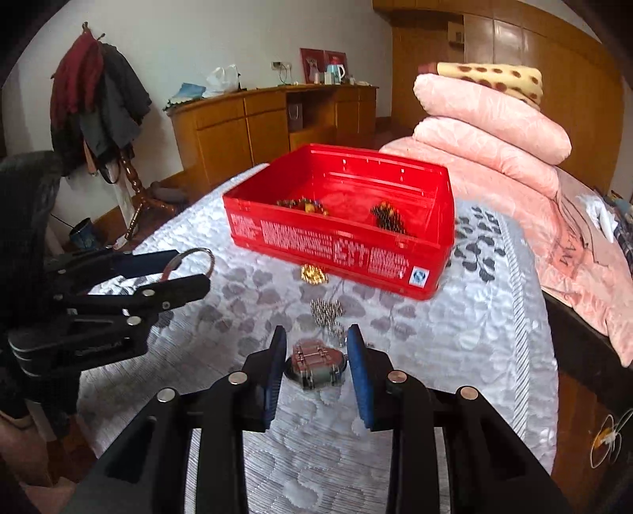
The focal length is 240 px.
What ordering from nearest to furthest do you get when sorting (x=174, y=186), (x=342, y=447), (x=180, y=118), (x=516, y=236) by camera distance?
1. (x=342, y=447)
2. (x=516, y=236)
3. (x=180, y=118)
4. (x=174, y=186)

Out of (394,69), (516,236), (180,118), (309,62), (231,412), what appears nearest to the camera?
(231,412)

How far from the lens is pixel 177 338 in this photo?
19.5 cm

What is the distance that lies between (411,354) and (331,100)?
2.377m

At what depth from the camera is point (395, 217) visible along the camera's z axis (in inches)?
11.25

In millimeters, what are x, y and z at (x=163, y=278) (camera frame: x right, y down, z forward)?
(-126, 7, 172)

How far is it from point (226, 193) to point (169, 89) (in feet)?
5.946

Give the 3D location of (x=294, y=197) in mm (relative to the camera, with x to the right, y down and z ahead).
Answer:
(-34, -117, 379)

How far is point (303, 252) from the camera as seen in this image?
0.808ft

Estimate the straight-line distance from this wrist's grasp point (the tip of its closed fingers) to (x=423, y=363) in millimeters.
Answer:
103

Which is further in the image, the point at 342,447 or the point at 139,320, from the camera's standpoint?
the point at 342,447

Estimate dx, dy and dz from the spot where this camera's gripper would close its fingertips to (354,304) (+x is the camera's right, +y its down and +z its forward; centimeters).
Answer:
(3.4, -0.4, 9.2)

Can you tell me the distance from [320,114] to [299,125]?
1.348ft

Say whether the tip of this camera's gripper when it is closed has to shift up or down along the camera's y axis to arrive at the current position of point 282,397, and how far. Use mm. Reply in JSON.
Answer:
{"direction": "down", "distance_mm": 57}

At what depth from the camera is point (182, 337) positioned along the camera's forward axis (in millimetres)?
196

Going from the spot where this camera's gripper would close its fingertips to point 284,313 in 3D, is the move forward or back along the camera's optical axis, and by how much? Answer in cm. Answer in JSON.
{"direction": "forward", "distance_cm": 8.8}

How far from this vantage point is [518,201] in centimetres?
52.8

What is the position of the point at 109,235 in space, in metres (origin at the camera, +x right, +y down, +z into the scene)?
(-1.498, -0.248, 1.275)

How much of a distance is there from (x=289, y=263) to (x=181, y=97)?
1.618 meters

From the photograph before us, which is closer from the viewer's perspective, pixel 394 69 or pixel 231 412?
pixel 231 412

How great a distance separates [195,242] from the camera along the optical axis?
11.89 inches

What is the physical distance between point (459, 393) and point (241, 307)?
0.198 metres

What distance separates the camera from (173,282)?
0.429 ft

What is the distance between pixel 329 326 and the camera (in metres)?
0.204

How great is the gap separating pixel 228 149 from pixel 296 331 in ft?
5.297

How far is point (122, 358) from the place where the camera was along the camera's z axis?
0.080m

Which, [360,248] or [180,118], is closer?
[360,248]
